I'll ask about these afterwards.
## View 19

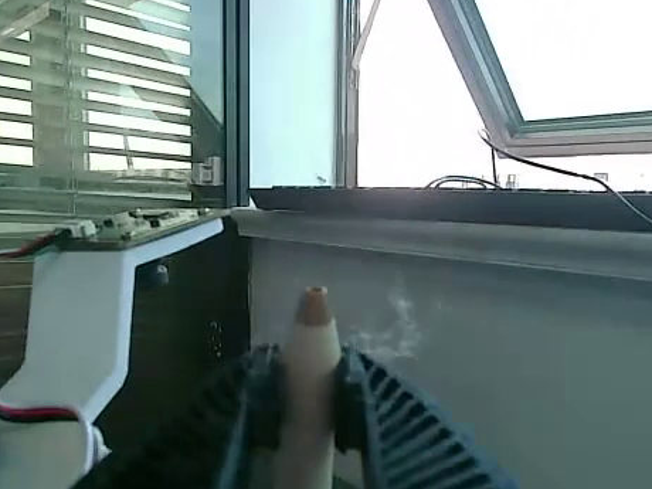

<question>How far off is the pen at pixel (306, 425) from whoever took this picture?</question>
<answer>0.127 metres</answer>
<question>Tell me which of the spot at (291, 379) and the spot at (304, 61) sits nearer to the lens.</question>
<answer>the spot at (291, 379)</answer>
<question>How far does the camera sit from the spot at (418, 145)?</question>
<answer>1.049 metres</answer>
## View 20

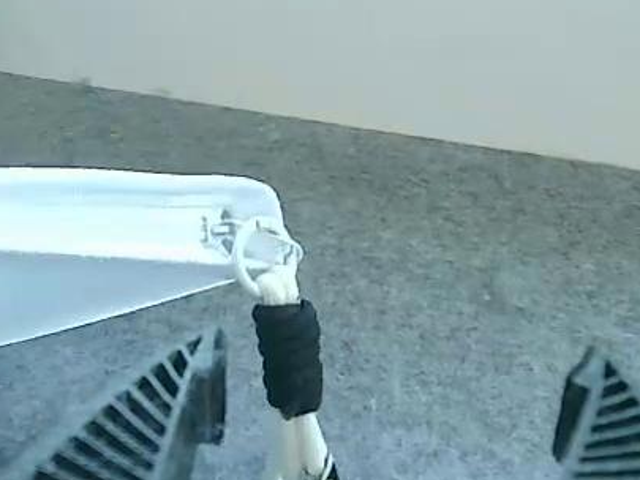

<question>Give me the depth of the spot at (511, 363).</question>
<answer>0.355 metres</answer>
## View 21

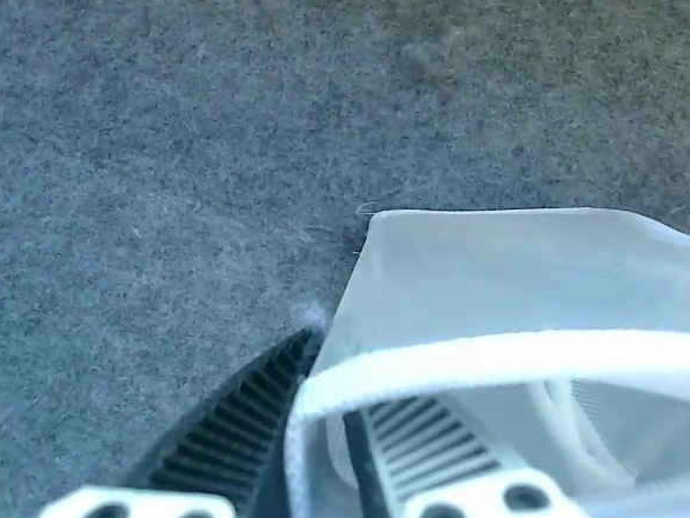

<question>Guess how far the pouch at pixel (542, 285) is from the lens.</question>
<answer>0.275 metres</answer>
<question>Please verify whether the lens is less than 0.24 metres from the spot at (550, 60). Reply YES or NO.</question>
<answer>NO</answer>
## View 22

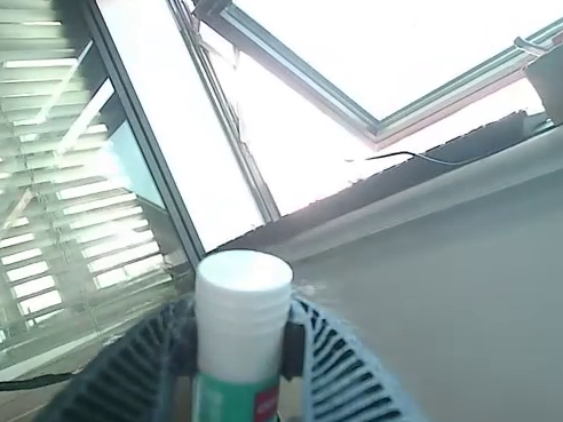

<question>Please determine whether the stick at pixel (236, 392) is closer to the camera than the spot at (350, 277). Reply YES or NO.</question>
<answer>YES</answer>
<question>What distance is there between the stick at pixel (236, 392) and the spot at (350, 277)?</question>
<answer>0.537 metres</answer>
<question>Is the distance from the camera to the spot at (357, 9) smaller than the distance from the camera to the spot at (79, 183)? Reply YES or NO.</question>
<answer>NO</answer>
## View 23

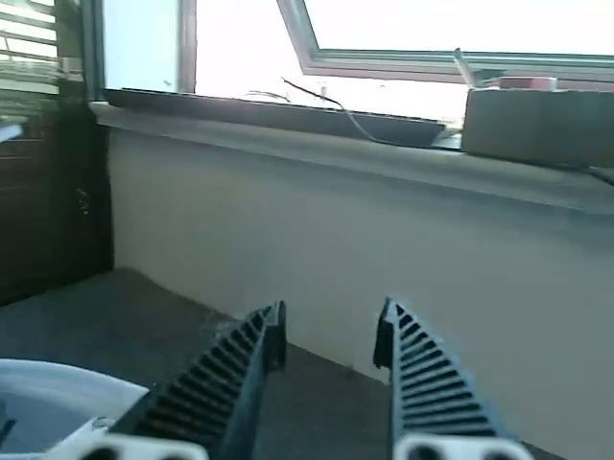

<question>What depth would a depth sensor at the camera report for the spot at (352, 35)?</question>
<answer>1.030 metres</answer>
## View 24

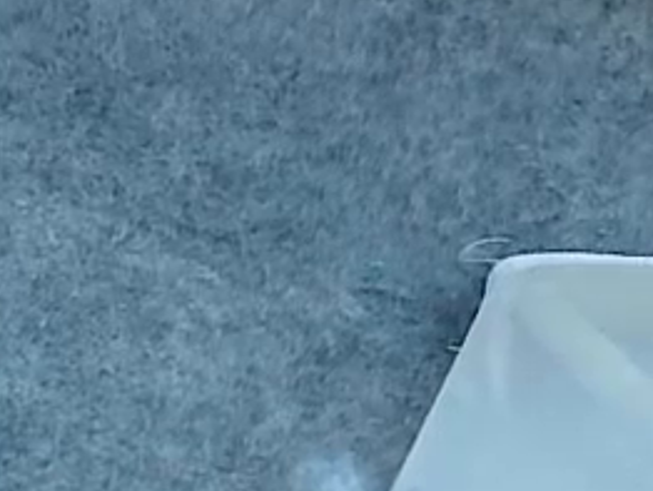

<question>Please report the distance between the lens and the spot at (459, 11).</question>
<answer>0.298 metres</answer>
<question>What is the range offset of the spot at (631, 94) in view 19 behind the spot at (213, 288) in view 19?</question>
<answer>0.188 metres</answer>
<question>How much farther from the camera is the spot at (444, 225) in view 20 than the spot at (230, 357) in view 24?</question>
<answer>0.164 metres</answer>
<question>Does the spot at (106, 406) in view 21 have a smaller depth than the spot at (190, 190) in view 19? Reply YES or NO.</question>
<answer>YES</answer>
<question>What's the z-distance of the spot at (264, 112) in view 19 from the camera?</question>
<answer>0.845 metres</answer>
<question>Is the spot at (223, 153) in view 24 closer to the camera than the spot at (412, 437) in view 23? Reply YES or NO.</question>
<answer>NO</answer>
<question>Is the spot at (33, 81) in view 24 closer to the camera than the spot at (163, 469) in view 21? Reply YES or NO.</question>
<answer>NO</answer>
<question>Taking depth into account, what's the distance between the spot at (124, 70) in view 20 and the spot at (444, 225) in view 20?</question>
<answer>0.271 metres</answer>
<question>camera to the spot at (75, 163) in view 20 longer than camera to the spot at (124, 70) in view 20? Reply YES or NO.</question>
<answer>NO</answer>
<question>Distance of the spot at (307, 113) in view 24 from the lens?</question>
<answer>0.292 metres</answer>
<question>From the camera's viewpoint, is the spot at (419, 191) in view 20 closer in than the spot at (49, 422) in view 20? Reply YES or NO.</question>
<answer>NO</answer>
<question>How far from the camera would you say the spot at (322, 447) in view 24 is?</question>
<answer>0.270 metres</answer>
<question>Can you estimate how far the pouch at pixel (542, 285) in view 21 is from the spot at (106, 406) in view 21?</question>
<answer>0.229 metres</answer>
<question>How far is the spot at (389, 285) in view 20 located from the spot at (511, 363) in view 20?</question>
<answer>0.075 metres</answer>
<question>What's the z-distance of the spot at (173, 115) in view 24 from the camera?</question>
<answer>0.293 metres</answer>
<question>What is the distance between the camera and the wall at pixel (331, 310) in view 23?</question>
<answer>0.529 metres</answer>
